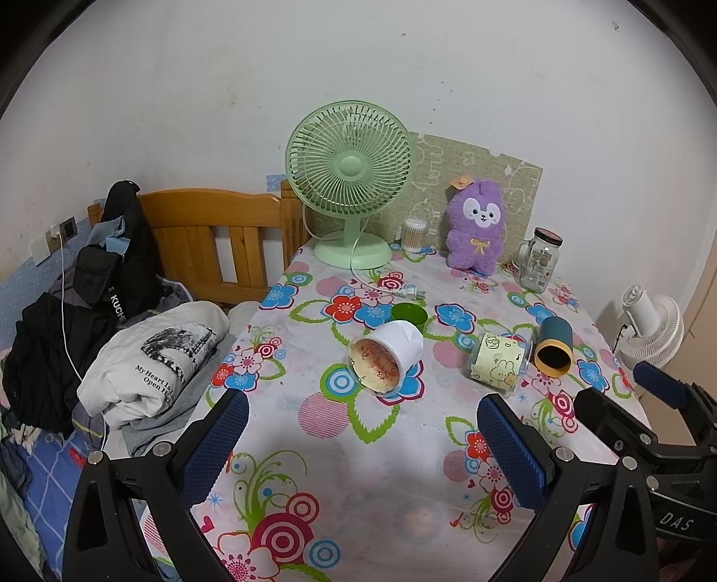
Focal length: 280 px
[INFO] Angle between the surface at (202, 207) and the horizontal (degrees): 89
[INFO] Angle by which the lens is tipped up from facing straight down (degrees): 57
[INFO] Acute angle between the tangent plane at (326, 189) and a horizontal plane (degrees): 80
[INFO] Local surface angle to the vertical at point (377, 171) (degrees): 6
